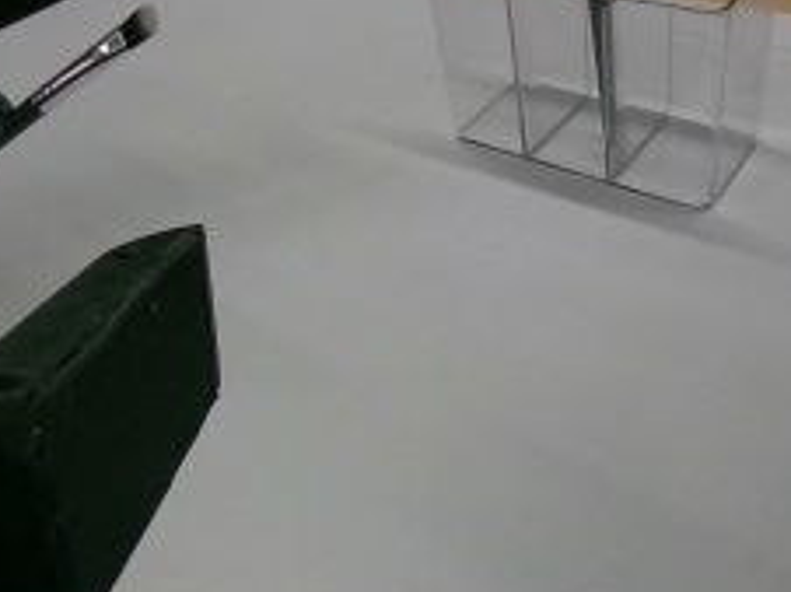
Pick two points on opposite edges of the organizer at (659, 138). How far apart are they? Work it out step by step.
Actual size ≈ 13.1 cm
Edge pixels: (438, 30), (766, 55)
Apparent size = √((766 - 438)² + (55 - 30)²) = 329 px
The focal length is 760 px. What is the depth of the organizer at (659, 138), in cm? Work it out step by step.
Depth = focal length · actual size / apparent size = 760 · 13.1 / 329 = 30.3 cm
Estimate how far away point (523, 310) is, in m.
0.273
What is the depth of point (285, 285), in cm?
30.1
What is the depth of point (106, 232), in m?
0.346
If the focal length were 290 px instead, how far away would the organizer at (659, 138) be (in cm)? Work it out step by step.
Depth = focal length · actual size / apparent size = 290 · 13.1 / 329 = 11.5 cm
